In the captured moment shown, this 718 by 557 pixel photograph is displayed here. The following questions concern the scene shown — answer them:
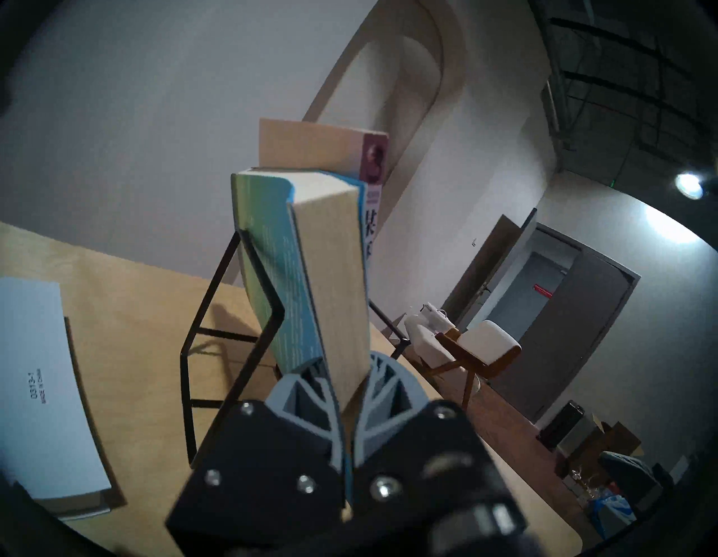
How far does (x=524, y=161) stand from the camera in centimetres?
277.7

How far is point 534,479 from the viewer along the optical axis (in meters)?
1.90

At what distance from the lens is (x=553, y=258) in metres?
4.61

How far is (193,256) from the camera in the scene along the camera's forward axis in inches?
46.08

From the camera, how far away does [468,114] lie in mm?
1658

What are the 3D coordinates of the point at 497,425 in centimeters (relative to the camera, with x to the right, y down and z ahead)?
(145.3, 149.1, 250.5)

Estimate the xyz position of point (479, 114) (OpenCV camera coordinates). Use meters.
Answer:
(0.863, -1.100, 1.709)

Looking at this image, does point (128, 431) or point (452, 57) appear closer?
point (128, 431)

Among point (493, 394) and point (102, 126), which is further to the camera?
point (493, 394)

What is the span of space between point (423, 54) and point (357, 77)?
0.51m

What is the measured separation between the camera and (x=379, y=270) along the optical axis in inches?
75.45

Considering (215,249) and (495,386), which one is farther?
(495,386)

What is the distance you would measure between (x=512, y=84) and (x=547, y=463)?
3.42 m

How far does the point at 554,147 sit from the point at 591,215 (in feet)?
3.21

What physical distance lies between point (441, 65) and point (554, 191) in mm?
2817

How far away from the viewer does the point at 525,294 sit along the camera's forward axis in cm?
488.1

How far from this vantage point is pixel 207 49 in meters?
0.81

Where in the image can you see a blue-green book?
(299, 264)
